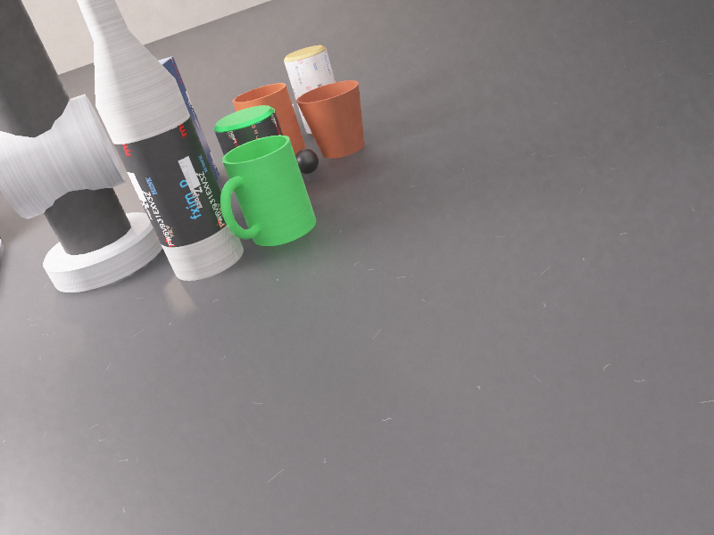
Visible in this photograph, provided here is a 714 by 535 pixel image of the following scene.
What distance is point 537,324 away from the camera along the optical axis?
427 millimetres

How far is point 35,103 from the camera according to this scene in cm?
60.7

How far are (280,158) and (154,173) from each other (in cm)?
12.2

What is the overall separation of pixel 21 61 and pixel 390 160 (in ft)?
1.360

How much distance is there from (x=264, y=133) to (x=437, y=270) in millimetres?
291

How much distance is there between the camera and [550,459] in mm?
328

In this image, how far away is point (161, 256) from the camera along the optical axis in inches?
27.91

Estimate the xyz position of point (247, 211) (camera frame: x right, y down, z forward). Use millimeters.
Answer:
(-114, -58, 642)

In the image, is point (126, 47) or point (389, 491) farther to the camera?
point (126, 47)

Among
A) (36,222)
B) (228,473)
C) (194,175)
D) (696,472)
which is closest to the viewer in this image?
(696,472)

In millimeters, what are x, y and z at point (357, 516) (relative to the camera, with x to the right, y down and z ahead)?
(0, 133, 329)

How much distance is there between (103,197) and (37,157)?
7.9 cm

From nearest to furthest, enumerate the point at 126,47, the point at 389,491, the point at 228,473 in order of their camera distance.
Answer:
the point at 389,491 < the point at 228,473 < the point at 126,47

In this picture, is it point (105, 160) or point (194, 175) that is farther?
point (105, 160)

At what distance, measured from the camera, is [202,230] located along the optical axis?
60.8 cm

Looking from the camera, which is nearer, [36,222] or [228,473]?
[228,473]

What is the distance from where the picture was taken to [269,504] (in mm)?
352

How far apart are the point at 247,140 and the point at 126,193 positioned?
360 mm

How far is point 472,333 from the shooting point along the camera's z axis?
438mm

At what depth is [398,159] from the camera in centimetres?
77.9

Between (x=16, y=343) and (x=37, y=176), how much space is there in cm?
16.8

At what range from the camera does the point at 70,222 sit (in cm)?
66.0

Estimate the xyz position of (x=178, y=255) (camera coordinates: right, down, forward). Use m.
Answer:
(-0.179, -0.012, 0.619)
